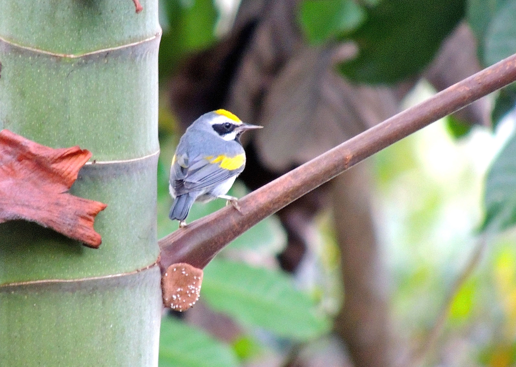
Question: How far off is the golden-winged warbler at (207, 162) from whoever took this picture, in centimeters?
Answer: Roughly 75.9 cm.

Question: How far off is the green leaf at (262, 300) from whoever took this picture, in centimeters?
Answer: Roughly 84.1 cm.

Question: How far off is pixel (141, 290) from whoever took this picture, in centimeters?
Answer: Roughly 46.3 cm.

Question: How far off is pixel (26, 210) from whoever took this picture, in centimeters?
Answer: Roughly 43.6 cm.

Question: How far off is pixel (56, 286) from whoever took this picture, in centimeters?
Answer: Roughly 45.2 cm.

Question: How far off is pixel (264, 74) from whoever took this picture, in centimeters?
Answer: Roughly 105.7 cm.

